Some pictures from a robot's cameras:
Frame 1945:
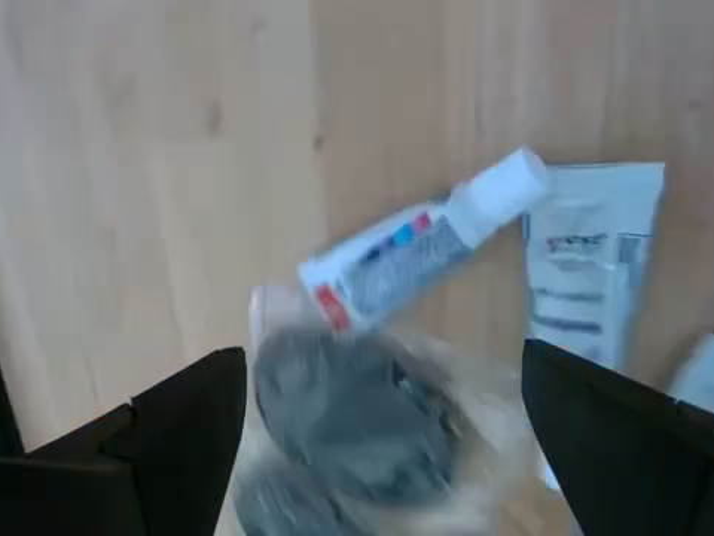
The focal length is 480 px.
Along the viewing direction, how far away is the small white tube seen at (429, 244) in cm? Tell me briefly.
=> 15.5 centimeters from the camera.
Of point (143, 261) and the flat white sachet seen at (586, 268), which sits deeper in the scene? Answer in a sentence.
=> The more distant is point (143, 261).
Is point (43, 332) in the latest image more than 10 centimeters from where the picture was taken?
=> Yep
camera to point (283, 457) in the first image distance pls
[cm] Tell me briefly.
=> About 23.6 centimeters.
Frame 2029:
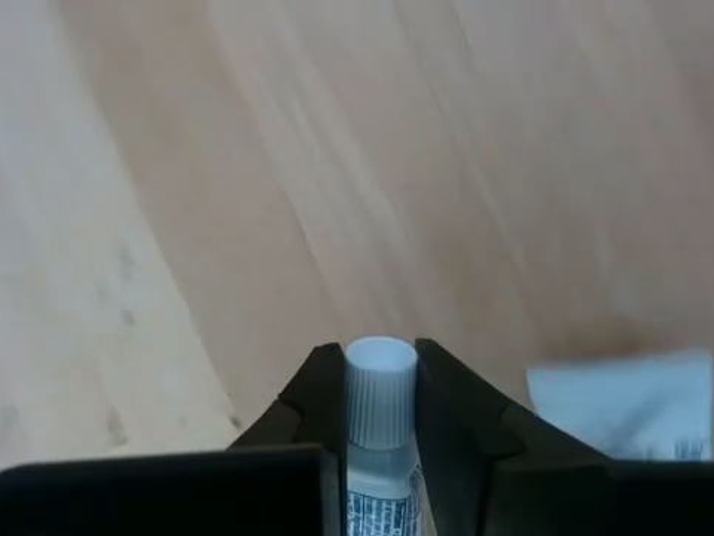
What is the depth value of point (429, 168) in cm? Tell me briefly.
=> About 12.0 centimeters from the camera.
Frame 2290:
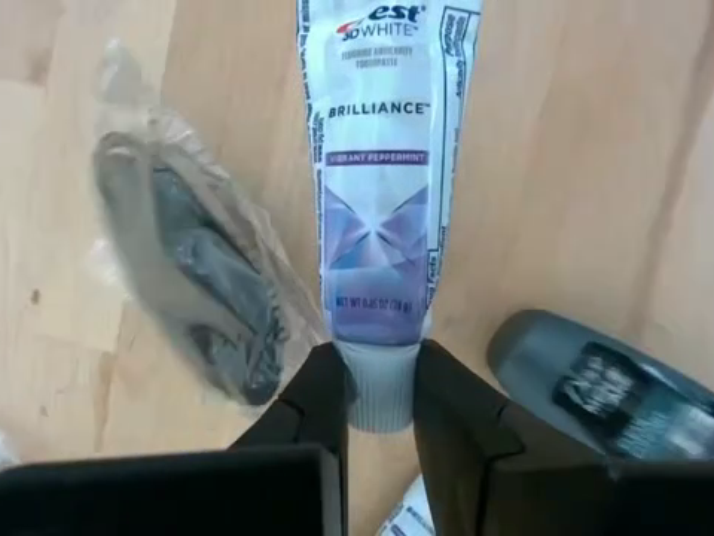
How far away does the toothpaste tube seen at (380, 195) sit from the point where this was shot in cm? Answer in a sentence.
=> The toothpaste tube seen at (380, 195) sits about 8.6 centimeters away.
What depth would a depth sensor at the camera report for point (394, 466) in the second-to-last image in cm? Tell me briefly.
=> 10.0 centimeters.
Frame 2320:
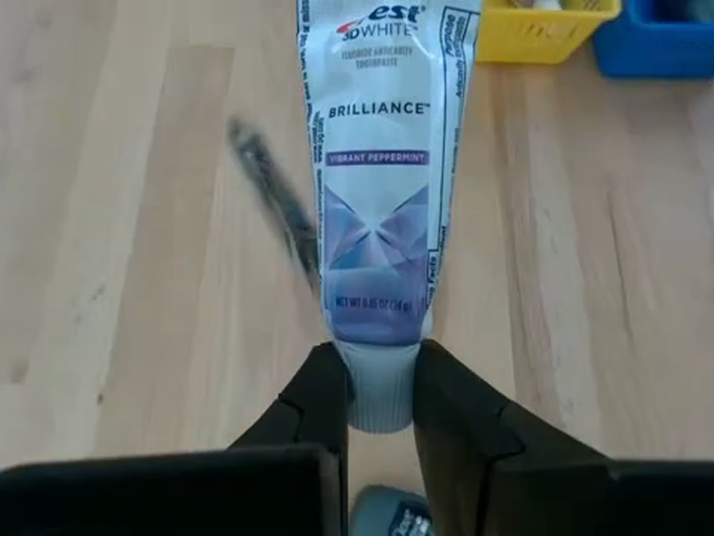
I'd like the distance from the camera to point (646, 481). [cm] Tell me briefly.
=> 3.6 centimeters or so.
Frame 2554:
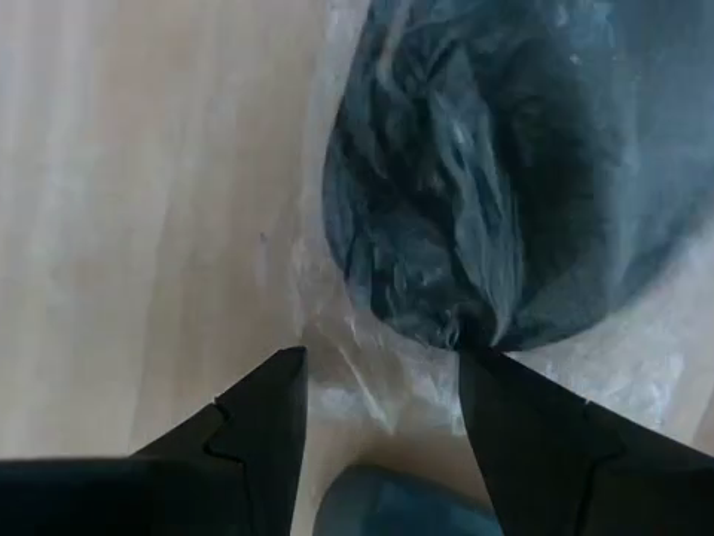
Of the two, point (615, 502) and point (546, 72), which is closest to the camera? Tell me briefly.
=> point (615, 502)
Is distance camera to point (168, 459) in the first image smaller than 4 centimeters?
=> Nope
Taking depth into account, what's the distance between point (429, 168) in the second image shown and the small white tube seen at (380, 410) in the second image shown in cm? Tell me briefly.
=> Approximately 5.9 centimeters.
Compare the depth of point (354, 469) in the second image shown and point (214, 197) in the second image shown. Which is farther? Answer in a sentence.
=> Point (214, 197) in the second image shown is further.
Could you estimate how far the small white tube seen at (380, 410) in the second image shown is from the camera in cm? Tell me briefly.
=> 9.7 centimeters from the camera.
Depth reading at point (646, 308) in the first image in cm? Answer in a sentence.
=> I'd say 14.7 centimeters.
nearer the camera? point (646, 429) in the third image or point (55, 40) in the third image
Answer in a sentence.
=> Point (646, 429) in the third image is closest.
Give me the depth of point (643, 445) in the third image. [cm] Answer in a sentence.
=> That's 14.2 centimeters.
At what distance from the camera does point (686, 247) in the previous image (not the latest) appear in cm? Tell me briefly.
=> 31.2 centimeters or so.
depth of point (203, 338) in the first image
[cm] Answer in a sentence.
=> I'd estimate 24.1 centimeters.
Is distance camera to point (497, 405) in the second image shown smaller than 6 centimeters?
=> Nope
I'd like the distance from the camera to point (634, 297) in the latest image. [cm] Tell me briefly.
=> Roughly 11.7 centimeters.
